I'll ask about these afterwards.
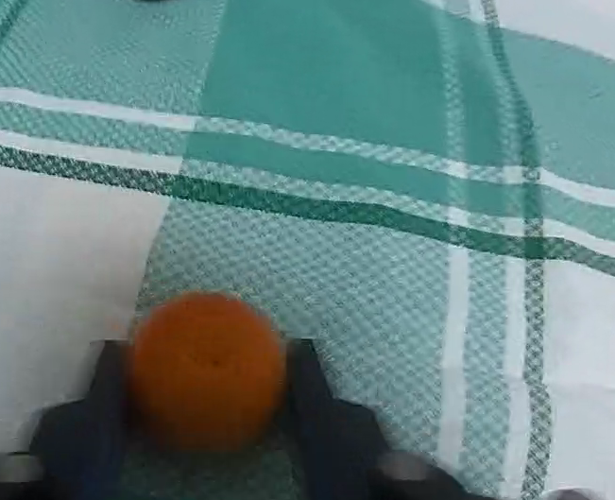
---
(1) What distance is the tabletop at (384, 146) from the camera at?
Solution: about 16.2 cm
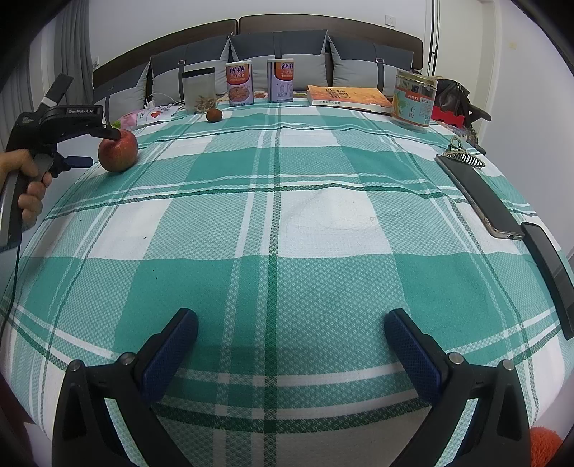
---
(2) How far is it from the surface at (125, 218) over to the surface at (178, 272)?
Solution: about 10.5 cm
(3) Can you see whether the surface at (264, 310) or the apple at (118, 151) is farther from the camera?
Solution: the apple at (118, 151)
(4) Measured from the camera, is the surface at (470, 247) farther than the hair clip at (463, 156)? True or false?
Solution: false
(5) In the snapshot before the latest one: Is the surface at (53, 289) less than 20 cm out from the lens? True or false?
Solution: true
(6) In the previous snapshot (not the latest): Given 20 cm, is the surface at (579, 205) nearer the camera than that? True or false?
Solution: true
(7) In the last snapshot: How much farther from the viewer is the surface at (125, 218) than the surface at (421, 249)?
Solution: about 2.7 cm
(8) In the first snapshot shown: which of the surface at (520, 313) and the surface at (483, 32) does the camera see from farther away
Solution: the surface at (483, 32)
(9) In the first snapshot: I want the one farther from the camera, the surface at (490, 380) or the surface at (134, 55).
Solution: the surface at (134, 55)
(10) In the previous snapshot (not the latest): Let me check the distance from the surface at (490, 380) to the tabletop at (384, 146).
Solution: about 7.0 cm
